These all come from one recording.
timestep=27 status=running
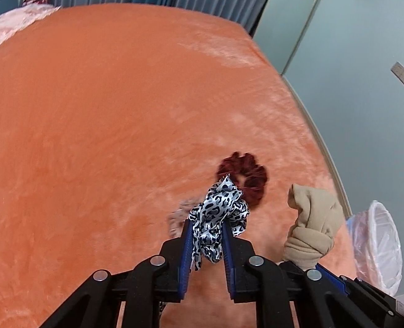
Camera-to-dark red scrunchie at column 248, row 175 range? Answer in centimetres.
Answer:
26.5 cm or so.
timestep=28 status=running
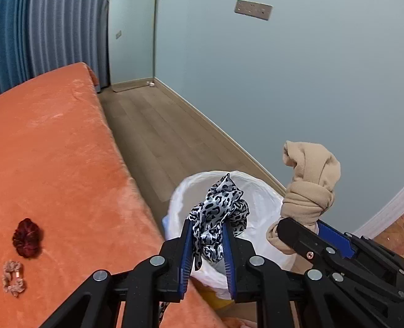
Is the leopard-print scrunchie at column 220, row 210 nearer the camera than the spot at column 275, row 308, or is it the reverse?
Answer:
That's the spot at column 275, row 308.
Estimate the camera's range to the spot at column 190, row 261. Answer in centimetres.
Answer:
Looks like 8.7 cm.
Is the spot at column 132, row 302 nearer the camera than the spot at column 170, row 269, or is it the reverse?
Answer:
The spot at column 132, row 302 is nearer.
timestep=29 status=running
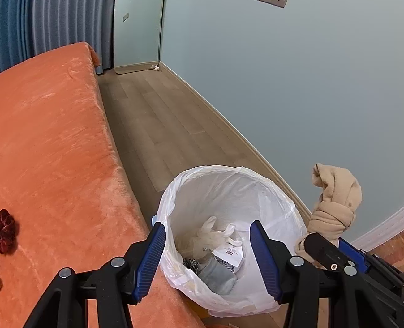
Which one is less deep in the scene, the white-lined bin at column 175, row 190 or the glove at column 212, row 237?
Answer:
Looks like the white-lined bin.
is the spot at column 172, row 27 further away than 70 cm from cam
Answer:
yes
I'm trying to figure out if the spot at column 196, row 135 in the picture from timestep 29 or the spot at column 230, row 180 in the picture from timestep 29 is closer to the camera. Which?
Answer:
Should be the spot at column 230, row 180 in the picture from timestep 29.
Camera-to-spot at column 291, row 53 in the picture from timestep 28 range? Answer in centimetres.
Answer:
The spot at column 291, row 53 in the picture from timestep 28 sits about 72.2 cm away.
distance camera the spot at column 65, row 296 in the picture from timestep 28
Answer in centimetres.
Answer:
I'd say 19.6 cm.
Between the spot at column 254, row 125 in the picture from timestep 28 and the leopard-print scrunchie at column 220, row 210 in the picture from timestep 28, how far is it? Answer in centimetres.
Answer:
About 104.6 cm, straight-line.
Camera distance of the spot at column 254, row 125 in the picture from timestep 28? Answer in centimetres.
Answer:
Its depth is about 108.3 cm.
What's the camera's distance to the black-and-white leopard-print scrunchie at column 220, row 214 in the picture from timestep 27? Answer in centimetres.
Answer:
Maybe 11.5 cm.
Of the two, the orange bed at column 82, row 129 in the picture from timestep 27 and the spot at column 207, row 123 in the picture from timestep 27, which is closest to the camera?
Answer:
Should be the orange bed at column 82, row 129 in the picture from timestep 27.
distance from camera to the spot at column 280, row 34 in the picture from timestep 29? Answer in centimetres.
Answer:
Estimated at 70.2 cm.
